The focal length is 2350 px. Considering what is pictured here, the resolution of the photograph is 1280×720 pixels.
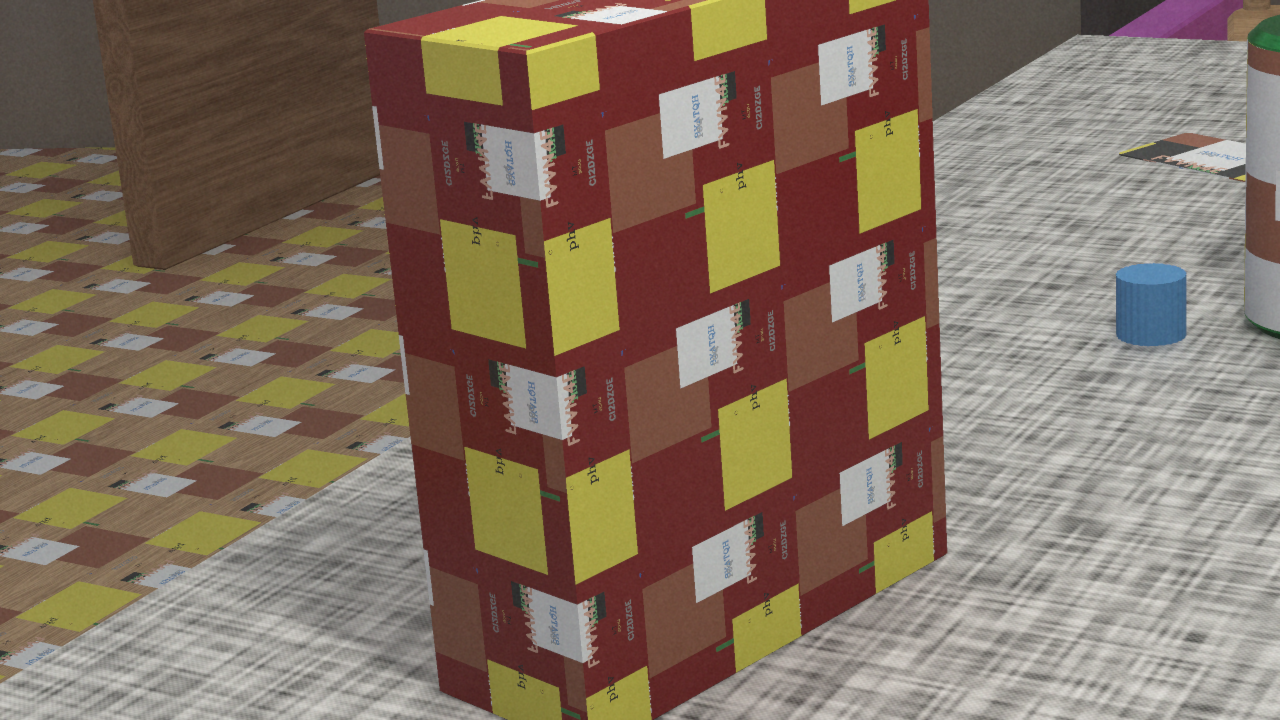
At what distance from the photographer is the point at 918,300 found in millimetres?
730

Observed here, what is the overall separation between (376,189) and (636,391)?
3240 millimetres

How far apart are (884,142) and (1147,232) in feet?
1.354

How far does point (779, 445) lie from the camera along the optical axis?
0.693 metres

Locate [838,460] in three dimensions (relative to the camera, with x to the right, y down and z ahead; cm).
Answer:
(6.0, 3.1, 71.5)

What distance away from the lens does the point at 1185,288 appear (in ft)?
3.084

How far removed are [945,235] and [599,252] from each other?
0.504 metres

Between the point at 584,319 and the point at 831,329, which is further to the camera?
the point at 831,329

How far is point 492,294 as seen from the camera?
2.064 feet

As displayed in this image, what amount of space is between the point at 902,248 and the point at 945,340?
0.250m

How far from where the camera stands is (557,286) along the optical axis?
2.016ft

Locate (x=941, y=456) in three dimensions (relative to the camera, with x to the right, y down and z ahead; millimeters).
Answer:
(97, 31, 754)

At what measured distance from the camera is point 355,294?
10.855ft

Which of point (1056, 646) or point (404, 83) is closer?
point (404, 83)

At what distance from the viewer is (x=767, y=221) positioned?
2.200 feet

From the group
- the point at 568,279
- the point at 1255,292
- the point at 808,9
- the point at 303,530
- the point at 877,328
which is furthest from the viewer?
the point at 1255,292

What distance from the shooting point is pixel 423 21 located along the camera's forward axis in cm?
63.9
